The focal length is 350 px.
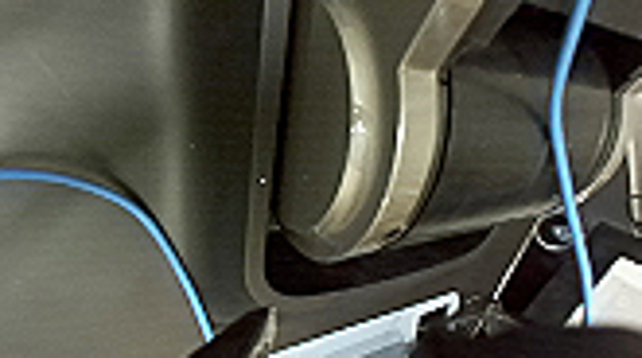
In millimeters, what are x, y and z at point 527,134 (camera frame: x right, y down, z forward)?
(82, -18, 140)

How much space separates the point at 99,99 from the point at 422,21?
0.13 m

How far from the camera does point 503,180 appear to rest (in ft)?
0.47

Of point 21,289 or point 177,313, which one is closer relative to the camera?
point 21,289

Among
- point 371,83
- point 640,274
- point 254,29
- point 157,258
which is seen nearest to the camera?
point 371,83

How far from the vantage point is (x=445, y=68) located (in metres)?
0.11

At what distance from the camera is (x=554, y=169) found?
158 mm

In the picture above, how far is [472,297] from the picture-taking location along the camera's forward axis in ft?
1.11

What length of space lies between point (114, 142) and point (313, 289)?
0.418 ft

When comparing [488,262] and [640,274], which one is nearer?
[488,262]

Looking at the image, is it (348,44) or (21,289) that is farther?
(21,289)

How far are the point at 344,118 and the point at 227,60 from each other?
0.06 meters

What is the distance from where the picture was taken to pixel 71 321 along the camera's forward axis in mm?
162

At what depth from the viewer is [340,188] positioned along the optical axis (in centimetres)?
12.3

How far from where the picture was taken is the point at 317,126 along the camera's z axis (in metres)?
0.13

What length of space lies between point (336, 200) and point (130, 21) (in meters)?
0.11

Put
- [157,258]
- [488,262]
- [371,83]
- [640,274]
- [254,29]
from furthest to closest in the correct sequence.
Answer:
[640,274], [488,262], [157,258], [254,29], [371,83]

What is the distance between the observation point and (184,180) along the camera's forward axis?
166mm

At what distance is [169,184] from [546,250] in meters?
1.30

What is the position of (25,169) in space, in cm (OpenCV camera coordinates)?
(-11.6, -0.4, 13.5)

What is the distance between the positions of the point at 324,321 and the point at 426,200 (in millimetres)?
150

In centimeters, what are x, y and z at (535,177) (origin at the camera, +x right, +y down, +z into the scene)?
(9.4, -0.1, 15.4)

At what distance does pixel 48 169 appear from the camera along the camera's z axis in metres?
0.14
